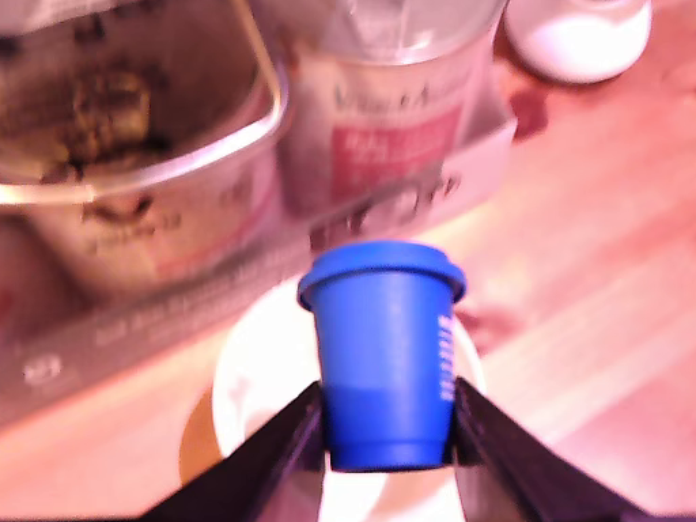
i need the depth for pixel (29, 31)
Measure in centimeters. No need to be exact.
about 21 cm
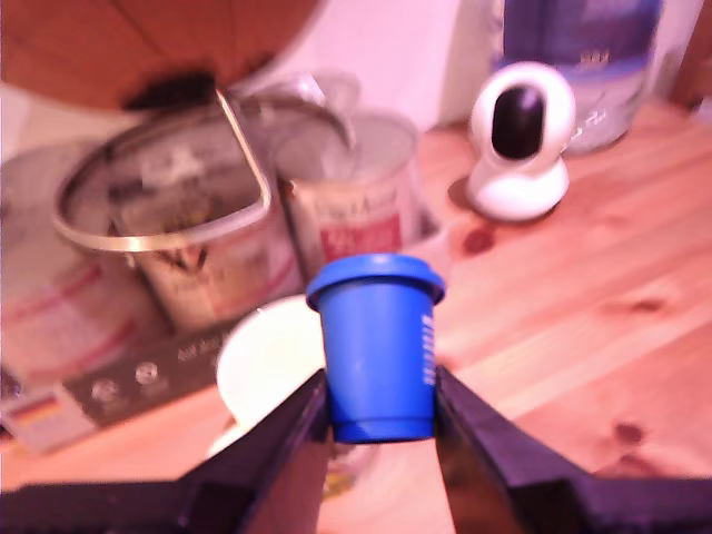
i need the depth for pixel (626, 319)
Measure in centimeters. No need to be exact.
about 35 cm
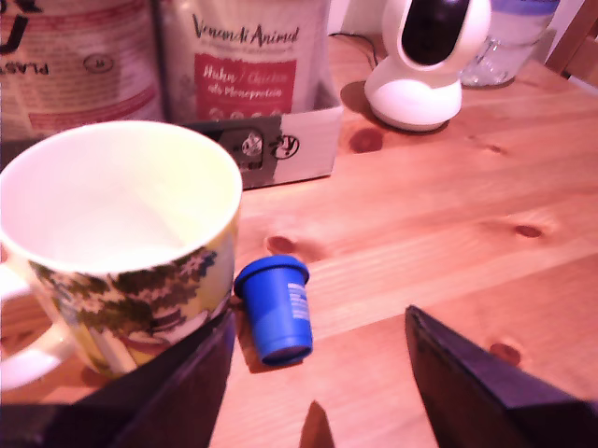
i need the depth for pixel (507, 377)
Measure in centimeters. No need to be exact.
about 9 cm
